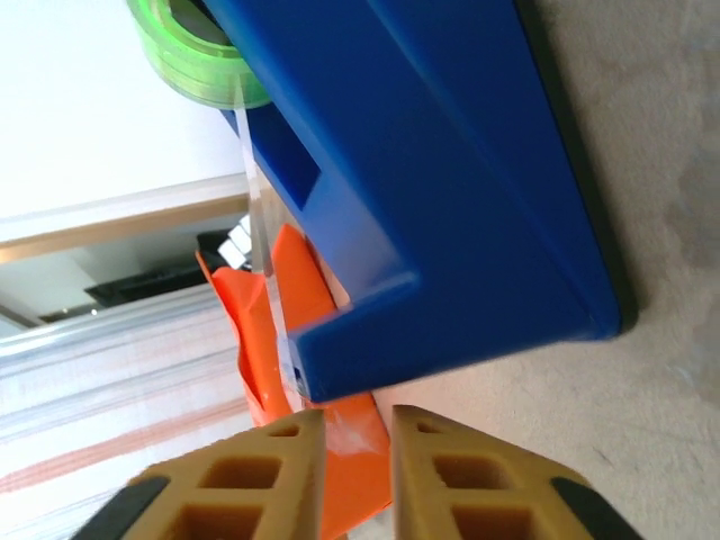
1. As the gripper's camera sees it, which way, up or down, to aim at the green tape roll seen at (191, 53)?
Up.
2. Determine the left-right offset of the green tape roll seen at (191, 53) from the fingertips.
Left 36mm.
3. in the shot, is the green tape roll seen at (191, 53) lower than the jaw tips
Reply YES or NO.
NO.
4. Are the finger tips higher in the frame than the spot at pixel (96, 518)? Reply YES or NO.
YES.
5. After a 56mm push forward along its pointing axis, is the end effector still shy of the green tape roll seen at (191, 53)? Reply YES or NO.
NO.
